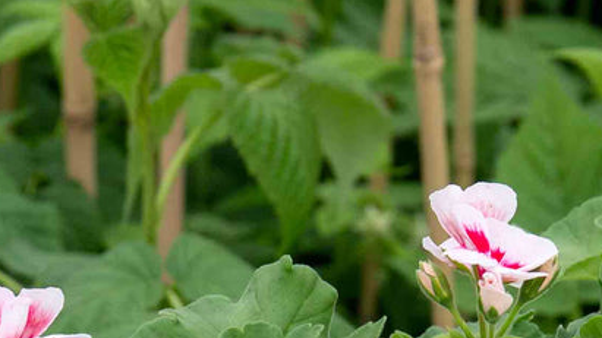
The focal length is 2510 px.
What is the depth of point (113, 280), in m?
1.238
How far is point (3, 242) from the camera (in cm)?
138.9
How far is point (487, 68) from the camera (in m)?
1.700
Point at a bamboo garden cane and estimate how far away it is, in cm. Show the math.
Pixel: (177, 128)
Edges: (166, 253), (186, 2)
Size in pixels = sqrt((186 - 166)^2 + (253 - 2)^2) = 252 px
True size: about 14.5 cm
Depth = focal length * true size / size in pixels = 2510 * 14.5 / 252 = 144.4 cm
